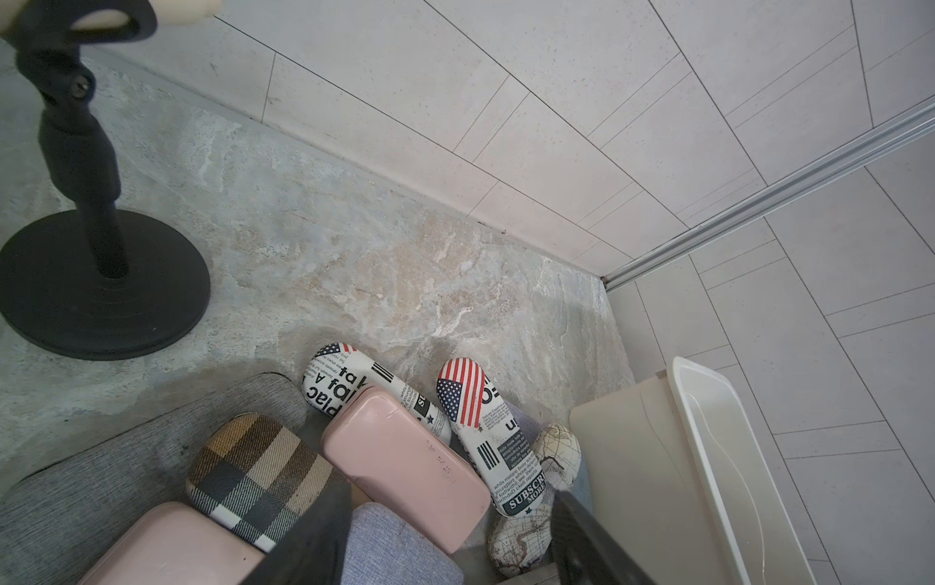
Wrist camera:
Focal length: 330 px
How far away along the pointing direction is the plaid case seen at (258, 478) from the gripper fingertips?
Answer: 77 mm in the pointing direction.
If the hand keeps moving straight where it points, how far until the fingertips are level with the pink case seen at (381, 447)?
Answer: 131 mm in the pointing direction.
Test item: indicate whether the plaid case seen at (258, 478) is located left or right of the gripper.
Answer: Easy: left.
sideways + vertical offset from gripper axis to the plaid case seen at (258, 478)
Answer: Go 124 mm to the left and 96 mm down.
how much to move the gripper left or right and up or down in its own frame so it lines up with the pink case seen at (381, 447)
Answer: To center the pink case seen at (381, 447) on the tool axis, the gripper moves 61 mm to the left and 133 mm down.
